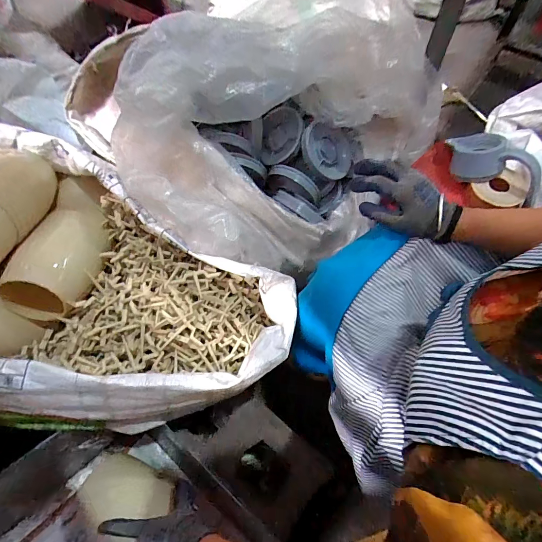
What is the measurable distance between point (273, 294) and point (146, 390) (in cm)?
27.6

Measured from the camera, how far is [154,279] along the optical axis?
618 mm

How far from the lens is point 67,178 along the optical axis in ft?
2.298

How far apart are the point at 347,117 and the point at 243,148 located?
9.23 inches

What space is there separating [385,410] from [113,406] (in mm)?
392

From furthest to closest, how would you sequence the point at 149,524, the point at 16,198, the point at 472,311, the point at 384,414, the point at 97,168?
the point at 97,168 → the point at 16,198 → the point at 149,524 → the point at 384,414 → the point at 472,311

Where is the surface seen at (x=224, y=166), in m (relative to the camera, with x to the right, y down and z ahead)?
(-0.093, -0.207, 0.658)

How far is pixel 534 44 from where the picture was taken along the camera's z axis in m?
1.498

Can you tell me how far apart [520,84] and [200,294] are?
132.1 centimetres

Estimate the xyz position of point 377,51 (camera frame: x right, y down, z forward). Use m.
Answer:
(0.212, -0.430, 0.649)

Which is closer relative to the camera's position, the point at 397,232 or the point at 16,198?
the point at 397,232

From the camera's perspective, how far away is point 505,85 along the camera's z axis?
110.6cm

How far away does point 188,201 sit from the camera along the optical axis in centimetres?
59.5

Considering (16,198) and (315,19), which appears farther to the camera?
(315,19)

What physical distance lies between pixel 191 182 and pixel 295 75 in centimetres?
28.9

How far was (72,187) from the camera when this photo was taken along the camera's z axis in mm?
699

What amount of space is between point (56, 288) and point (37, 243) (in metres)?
0.090

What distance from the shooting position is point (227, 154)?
678 millimetres

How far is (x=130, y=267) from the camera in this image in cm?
64.1

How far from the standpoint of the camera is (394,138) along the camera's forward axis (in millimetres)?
767

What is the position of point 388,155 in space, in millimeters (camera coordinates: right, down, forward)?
(289, -281, 793)

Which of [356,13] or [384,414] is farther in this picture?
[356,13]

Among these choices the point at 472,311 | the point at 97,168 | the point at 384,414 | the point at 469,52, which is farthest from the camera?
the point at 469,52
